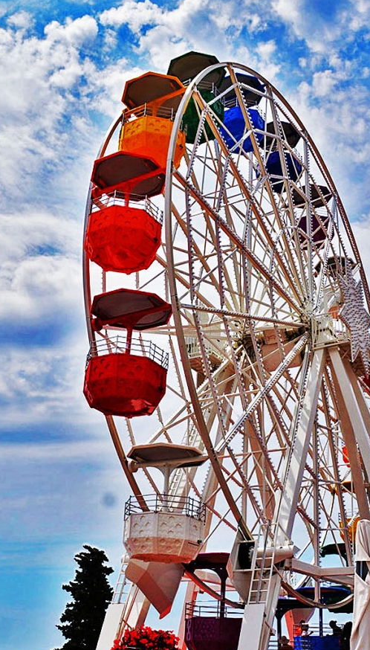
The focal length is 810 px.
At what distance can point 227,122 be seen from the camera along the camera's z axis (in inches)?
856

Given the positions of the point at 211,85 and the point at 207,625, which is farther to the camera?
the point at 211,85

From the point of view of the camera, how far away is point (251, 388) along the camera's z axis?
22.3 meters

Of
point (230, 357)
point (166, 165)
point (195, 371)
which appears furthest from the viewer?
point (195, 371)

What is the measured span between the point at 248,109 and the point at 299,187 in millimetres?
2643

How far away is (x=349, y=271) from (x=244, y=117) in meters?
5.93

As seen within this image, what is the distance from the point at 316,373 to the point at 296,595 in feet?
17.9

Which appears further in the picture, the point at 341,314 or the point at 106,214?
the point at 341,314

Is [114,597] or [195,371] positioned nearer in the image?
[114,597]

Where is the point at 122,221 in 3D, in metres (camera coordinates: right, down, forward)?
(-1.23, -2.02, 15.94)

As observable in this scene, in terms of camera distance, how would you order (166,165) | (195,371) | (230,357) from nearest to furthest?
(166,165) → (230,357) → (195,371)

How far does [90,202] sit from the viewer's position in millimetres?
17368

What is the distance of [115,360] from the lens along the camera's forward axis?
15.1 metres

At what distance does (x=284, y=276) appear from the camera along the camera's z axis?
21.2 metres

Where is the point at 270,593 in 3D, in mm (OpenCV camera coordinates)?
(1689, 5319, 15951)

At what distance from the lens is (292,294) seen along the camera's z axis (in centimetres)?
2156

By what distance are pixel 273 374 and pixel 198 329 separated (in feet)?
13.1

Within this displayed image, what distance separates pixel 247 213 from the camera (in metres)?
19.1

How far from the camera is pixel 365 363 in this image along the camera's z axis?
21.9 meters

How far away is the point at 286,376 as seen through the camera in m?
21.1

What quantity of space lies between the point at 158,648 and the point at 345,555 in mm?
17893

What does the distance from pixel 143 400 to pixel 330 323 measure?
8.09 metres

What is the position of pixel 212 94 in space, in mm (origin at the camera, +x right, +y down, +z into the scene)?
(736, -6244, 21905)
